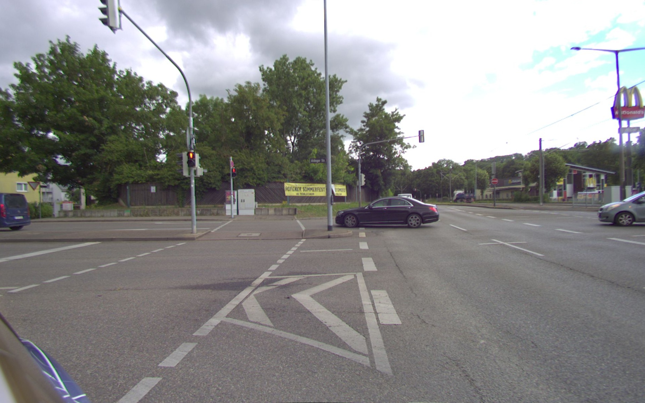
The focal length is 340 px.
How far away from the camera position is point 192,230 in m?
15.9

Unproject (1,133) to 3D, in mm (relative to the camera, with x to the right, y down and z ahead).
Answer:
(-23424, -4807, 24868)

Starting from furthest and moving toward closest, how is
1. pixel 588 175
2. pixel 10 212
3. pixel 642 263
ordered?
pixel 588 175, pixel 10 212, pixel 642 263

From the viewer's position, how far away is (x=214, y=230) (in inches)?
631

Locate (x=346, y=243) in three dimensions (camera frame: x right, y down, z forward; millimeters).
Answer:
(978, 1427, 11263)

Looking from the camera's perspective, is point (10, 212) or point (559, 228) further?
point (10, 212)

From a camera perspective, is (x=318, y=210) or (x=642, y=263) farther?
(x=318, y=210)

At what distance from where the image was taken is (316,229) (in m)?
14.9

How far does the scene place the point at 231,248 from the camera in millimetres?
10590

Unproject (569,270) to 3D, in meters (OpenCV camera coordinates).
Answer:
(4.75, 1.28, 6.32)

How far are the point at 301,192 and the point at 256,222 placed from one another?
24.8 feet

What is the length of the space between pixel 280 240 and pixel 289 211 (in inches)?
461

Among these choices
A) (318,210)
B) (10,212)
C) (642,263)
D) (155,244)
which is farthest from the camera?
(318,210)

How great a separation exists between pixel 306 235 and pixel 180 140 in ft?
62.3

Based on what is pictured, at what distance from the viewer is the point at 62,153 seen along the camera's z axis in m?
27.2

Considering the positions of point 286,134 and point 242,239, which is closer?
point 242,239

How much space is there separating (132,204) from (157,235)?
45.1 feet

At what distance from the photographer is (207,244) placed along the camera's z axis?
1155 cm

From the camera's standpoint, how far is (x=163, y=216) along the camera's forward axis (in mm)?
23260

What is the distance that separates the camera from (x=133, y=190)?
972 inches

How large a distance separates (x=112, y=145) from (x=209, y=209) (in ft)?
30.0

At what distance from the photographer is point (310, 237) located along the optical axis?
12710mm

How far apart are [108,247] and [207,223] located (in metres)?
8.97
